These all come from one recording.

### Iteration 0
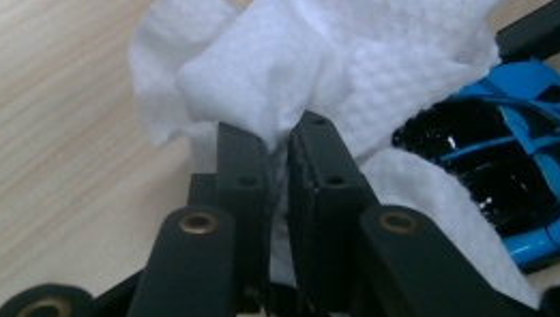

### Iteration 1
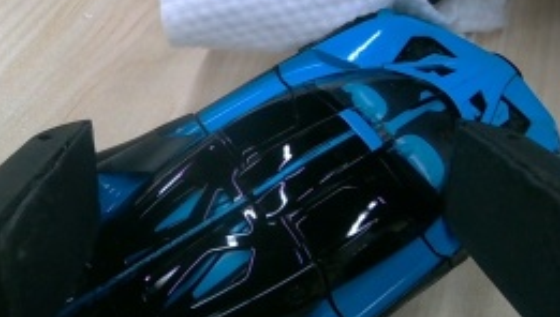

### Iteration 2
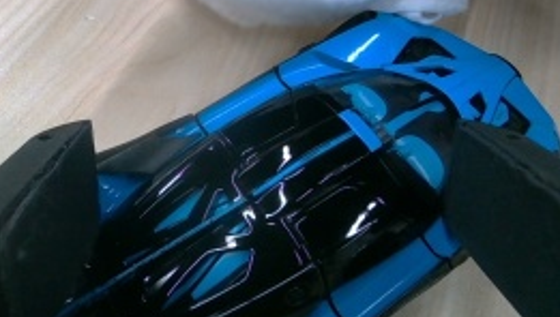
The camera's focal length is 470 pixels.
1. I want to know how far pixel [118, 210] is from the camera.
About 3.4in from the camera.
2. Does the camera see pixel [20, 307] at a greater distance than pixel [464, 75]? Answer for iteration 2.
No.
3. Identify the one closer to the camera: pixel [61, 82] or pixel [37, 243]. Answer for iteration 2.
That would be pixel [37, 243].
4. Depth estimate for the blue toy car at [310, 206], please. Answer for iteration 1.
It's roughly 3.7in from the lens.
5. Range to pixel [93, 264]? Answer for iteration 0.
Its depth is about 5.2in.
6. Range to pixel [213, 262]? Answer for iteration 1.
Roughly 3.5in from the viewpoint.
